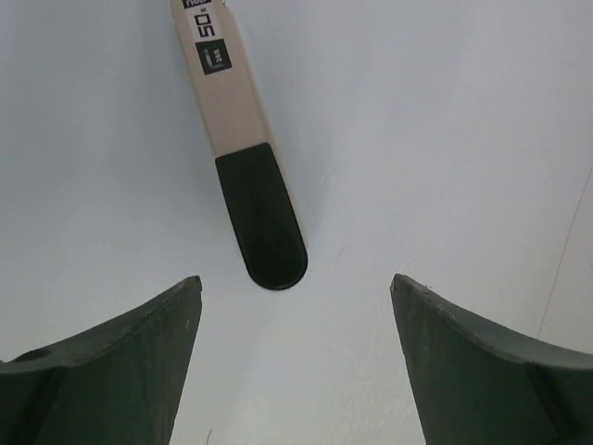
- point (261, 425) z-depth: 9.1 inches
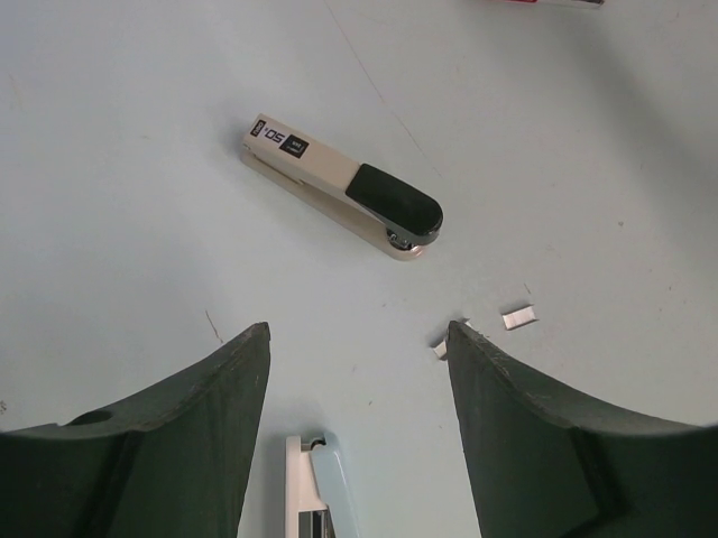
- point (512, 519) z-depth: 3.4 inches
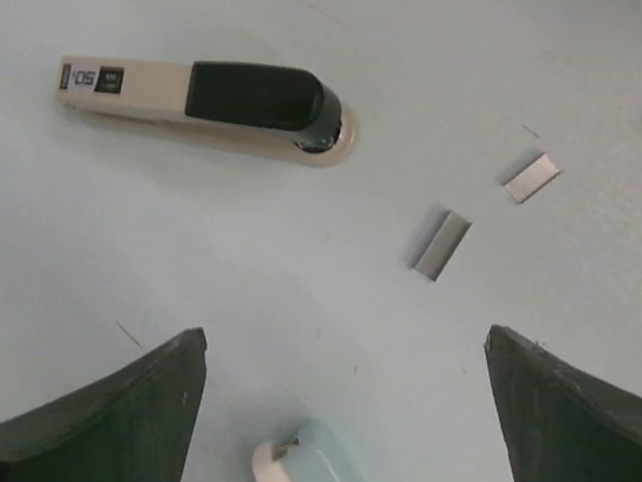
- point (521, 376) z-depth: 4.4 inches
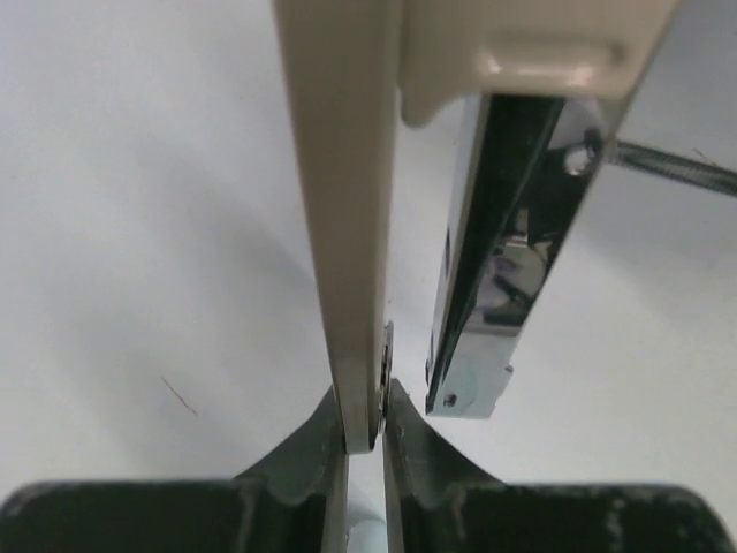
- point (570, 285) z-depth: 6.3 inches
